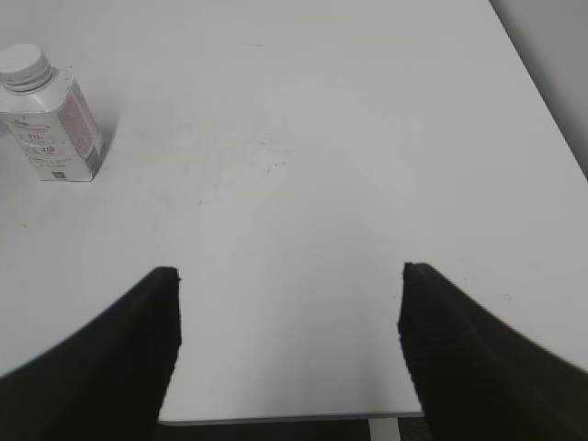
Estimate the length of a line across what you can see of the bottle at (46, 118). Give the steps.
True span ≈ 12.9 cm
Endpoints: (12, 46), (76, 181)
Apparent span = √((76 − 12)² + (181 − 46)²) = 149 px
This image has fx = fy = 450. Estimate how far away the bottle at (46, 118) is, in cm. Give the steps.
Depth = focal length × true span / apparent span = 450 × 12.9 / 149 = 39.0 cm
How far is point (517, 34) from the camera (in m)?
0.60
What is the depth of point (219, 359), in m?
0.34
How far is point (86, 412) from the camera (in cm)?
6.9
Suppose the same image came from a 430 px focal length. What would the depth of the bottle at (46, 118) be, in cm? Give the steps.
Depth = focal length × true span / apparent span = 430 × 12.9 / 149 = 37.2 cm
